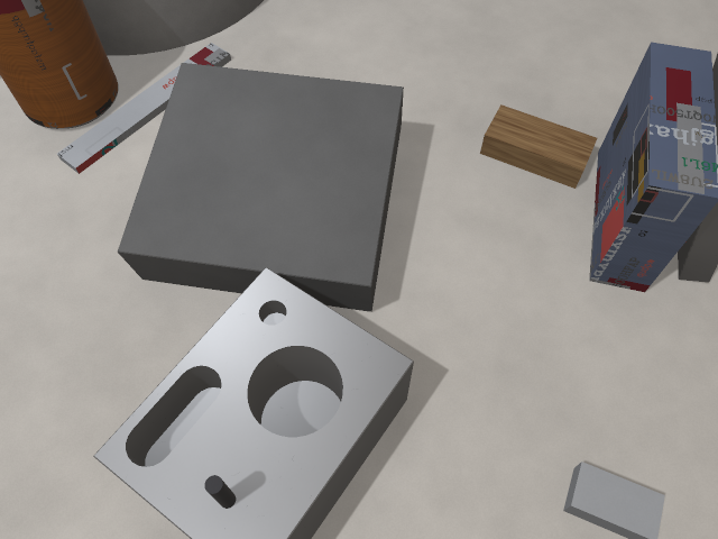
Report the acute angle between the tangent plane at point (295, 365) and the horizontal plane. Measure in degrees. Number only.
90
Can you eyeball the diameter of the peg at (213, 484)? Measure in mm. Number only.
7
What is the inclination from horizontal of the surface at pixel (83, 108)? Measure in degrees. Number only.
90
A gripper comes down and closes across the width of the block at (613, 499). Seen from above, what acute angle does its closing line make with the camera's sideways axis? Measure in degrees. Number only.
66
